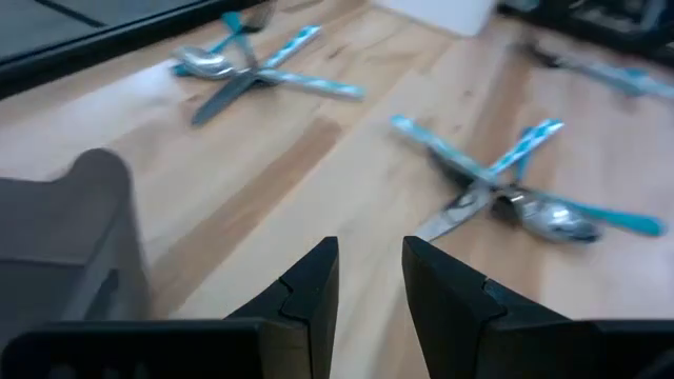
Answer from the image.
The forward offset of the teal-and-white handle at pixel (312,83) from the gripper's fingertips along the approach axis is 251 mm.
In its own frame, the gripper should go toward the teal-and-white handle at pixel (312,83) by 38 mm left and 42 mm up.
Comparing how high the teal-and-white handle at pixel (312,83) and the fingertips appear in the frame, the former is higher.
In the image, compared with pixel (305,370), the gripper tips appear higher.
